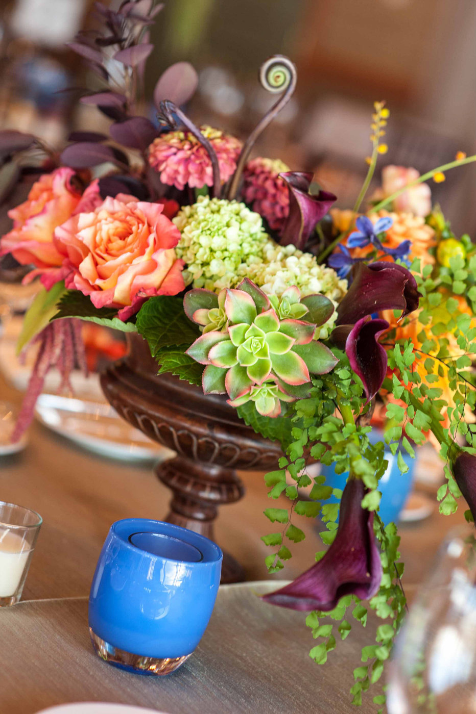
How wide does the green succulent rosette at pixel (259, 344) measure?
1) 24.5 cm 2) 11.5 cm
2) 11.5 cm
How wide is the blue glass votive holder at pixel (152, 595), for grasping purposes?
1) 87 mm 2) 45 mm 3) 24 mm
1) 87 mm
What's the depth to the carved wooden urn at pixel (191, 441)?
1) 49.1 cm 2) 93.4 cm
2) 93.4 cm
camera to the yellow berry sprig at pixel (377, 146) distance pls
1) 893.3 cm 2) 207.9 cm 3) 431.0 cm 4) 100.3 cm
4) 100.3 cm
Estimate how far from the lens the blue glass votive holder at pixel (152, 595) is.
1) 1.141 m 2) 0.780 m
2) 0.780 m
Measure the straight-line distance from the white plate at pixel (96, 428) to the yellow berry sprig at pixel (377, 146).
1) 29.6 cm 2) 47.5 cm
2) 47.5 cm
